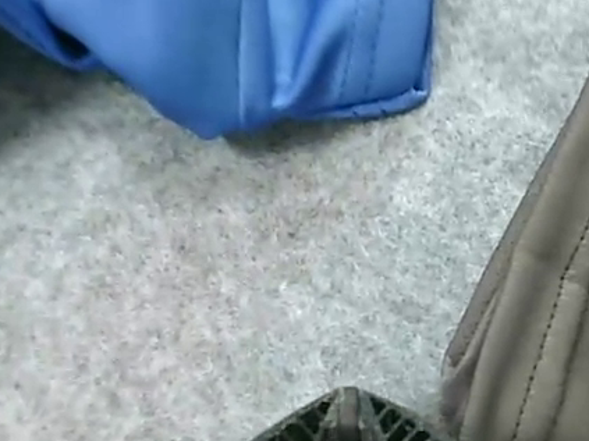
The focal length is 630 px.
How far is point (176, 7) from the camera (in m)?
0.129
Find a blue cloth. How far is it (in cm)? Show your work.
Pixel: (262, 46)
Edge pixels: (46, 57), (430, 57)
Size in the image = 430 - 46 = 384 px
Physical size ~ 8.8 cm
Distance from the camera = focal length * physical size / size in the image = 630 * 8.8 / 384 = 14.4 cm
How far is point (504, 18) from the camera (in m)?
0.149
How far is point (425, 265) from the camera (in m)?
0.143
